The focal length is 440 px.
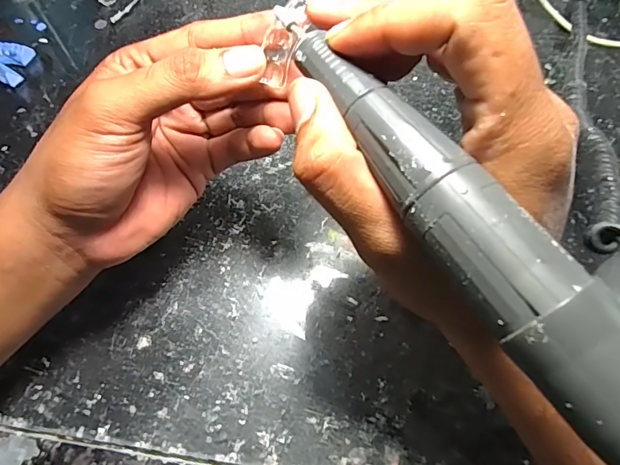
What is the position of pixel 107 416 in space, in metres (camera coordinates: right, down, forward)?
(-0.109, 0.098, 0.243)

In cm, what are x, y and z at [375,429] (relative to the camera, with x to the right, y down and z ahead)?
(3.3, 10.0, 24.1)

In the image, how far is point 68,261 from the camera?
198 mm

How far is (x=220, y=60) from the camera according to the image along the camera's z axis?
0.552 ft

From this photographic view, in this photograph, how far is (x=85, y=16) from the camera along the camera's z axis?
0.36 meters

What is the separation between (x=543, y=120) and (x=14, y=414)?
0.932 ft

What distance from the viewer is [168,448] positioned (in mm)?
239

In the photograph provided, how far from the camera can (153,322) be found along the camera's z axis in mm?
261

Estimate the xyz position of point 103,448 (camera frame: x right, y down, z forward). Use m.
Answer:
(-0.109, 0.111, 0.238)

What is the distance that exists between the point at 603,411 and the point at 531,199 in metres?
0.06

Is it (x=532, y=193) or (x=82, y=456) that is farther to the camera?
(x=82, y=456)

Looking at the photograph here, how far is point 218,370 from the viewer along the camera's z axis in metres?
0.25

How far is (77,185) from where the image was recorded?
0.560 feet

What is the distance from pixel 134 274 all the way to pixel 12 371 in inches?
3.21

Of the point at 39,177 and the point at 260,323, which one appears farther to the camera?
the point at 260,323

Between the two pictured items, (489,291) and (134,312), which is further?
(134,312)

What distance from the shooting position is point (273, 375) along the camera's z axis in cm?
25.1

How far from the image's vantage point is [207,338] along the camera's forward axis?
0.26 metres

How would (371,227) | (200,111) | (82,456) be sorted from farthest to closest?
(82,456) > (200,111) > (371,227)

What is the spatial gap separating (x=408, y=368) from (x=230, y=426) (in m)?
0.10

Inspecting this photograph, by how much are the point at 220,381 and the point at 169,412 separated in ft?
0.10

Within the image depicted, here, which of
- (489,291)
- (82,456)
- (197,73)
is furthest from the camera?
(82,456)
